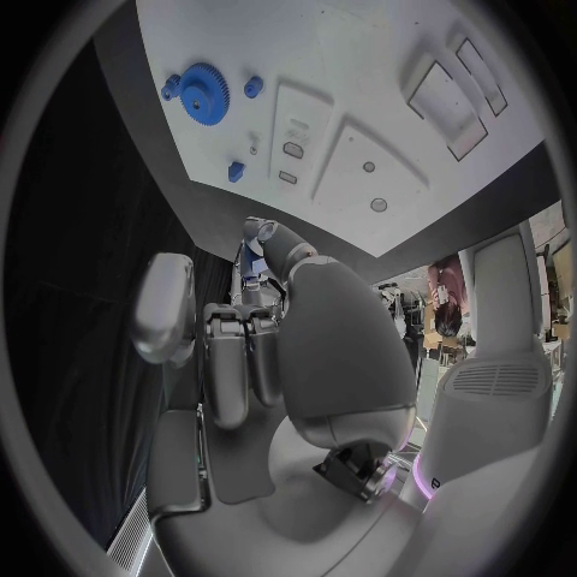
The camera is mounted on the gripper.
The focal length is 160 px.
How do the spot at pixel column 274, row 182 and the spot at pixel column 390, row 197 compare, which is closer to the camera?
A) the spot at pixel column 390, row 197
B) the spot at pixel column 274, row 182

A

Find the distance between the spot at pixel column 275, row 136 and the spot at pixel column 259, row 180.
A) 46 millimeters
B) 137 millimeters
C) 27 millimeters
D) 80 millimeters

D

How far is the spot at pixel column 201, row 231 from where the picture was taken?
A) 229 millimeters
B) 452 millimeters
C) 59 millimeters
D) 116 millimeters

B

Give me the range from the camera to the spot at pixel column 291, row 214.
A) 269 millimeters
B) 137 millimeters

A

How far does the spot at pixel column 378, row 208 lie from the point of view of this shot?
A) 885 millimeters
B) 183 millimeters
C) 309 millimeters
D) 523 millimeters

B

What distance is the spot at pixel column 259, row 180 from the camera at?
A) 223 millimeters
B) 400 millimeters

A

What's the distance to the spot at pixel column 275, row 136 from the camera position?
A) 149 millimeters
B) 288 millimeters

A

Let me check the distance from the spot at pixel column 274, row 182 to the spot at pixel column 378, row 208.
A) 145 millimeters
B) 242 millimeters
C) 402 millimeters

A

